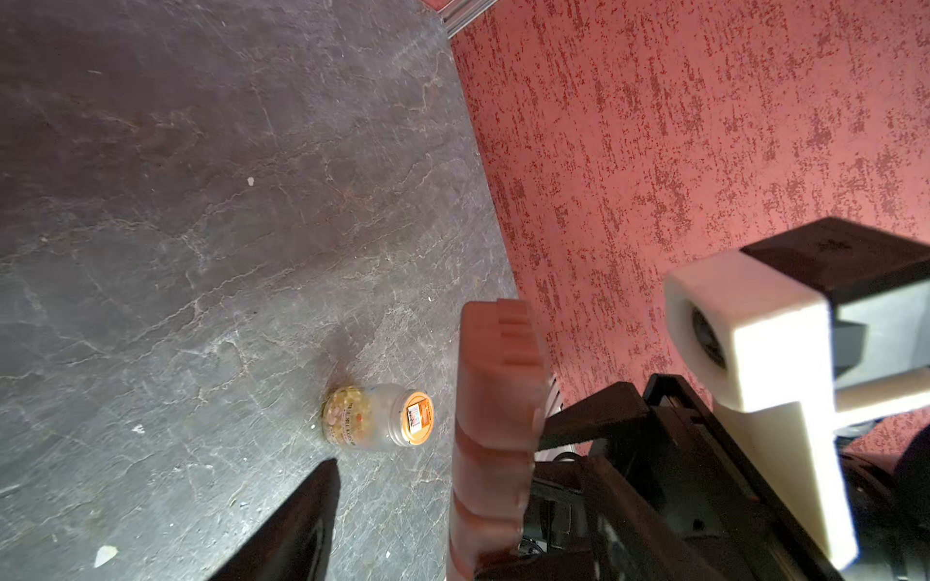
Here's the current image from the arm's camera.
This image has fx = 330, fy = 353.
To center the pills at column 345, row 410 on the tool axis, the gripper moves 9.4 cm to the left and 11.9 cm down.
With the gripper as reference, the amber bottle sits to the left.
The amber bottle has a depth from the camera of 25.2 cm.
